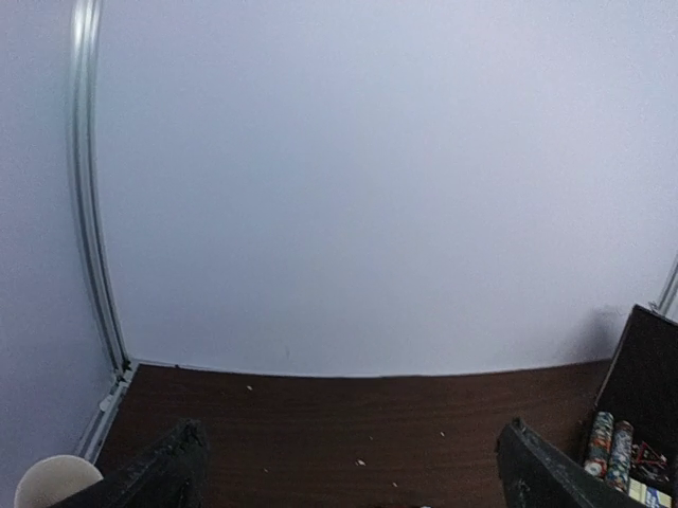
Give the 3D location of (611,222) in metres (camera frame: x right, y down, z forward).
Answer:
(0.500, -0.081, 0.549)

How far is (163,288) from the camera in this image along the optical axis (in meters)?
0.495

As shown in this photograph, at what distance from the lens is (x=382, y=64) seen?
0.410 m

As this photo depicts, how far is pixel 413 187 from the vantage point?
1.585 feet

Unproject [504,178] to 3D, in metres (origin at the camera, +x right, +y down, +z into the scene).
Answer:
(0.235, -0.131, 0.493)

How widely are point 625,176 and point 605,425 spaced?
448 mm

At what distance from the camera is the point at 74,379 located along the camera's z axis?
1.296 feet

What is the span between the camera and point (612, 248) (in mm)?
573

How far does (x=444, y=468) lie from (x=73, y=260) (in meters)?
0.602

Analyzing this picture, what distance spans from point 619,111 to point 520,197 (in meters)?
0.269

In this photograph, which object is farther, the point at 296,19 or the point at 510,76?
the point at 510,76

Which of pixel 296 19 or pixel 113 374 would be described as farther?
pixel 113 374

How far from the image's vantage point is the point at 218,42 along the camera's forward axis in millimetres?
371

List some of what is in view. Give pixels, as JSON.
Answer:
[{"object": "cup", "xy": [55, 482]}]

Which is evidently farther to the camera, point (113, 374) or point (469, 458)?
point (113, 374)

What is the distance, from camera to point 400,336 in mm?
579

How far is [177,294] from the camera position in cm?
50.3

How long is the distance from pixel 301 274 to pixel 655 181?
71.7 centimetres
